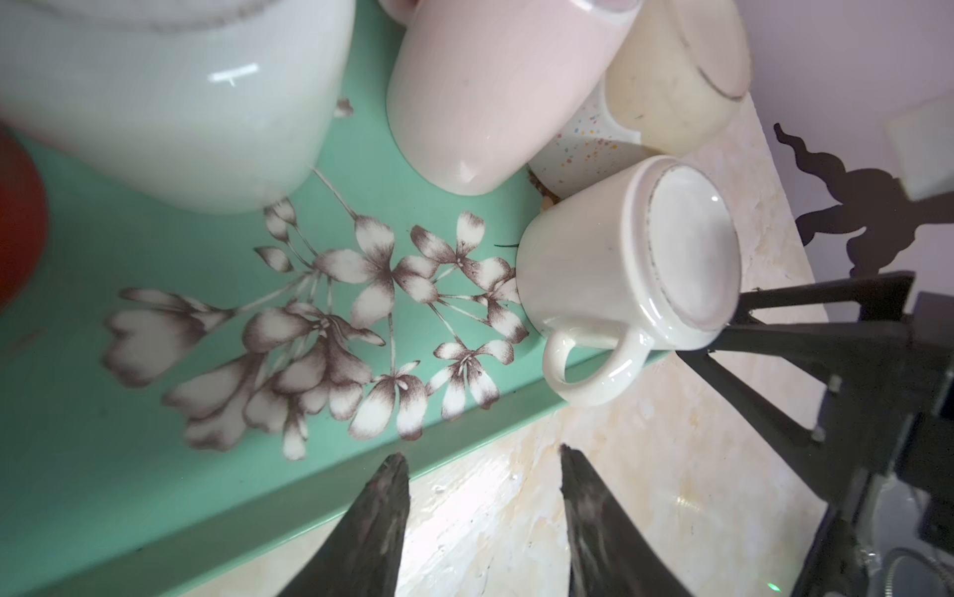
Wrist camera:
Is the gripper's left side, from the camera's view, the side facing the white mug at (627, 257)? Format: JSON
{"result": "no"}
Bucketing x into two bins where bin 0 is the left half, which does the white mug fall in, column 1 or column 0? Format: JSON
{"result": "column 1"}
